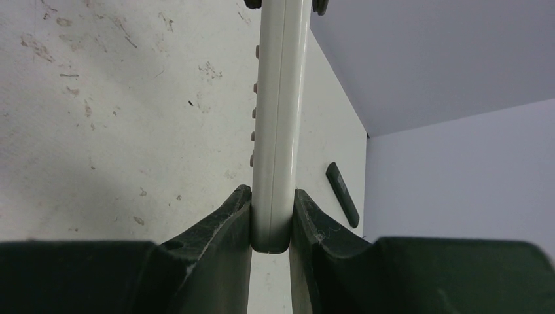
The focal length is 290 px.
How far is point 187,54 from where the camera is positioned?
0.32m

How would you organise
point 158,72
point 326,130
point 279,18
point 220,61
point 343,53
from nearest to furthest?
point 279,18, point 158,72, point 220,61, point 326,130, point 343,53

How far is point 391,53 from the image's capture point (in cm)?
67.3

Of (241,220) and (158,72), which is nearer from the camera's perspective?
(241,220)

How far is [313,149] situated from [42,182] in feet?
1.36

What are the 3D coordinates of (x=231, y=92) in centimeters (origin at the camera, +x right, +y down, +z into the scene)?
(-5.7, -8.3, 37.0)

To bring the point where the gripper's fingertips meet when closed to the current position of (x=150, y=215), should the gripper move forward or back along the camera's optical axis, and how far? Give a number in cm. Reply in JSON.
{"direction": "forward", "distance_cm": 9.8}

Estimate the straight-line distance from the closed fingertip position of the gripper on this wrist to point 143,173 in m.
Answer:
0.15

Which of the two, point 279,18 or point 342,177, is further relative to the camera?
point 342,177

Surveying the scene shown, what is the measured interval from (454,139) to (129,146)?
781mm

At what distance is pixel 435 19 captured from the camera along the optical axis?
0.59 m

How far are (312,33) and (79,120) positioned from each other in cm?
54.7

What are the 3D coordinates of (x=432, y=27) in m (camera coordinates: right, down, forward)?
(0.337, -0.277, 0.604)

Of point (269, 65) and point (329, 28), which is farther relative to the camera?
point (329, 28)

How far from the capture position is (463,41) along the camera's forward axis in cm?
60.9

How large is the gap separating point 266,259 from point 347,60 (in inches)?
21.64

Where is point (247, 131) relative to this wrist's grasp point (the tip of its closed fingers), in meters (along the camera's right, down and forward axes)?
(-0.034, -0.052, 0.233)

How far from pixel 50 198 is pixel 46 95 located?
73 mm

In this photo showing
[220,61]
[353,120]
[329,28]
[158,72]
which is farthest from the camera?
[353,120]

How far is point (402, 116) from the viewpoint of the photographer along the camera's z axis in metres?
0.81

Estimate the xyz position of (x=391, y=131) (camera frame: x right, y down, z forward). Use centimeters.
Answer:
(35.3, -7.8, 86.7)

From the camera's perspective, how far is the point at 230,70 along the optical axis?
1.237 ft

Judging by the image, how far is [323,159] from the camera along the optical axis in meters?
0.56

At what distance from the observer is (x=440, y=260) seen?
0.103ft

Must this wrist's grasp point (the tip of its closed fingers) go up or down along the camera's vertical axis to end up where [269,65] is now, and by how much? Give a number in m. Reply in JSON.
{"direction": "up", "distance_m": 0.050}

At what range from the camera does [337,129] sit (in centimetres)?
66.0

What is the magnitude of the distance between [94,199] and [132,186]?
0.103 ft
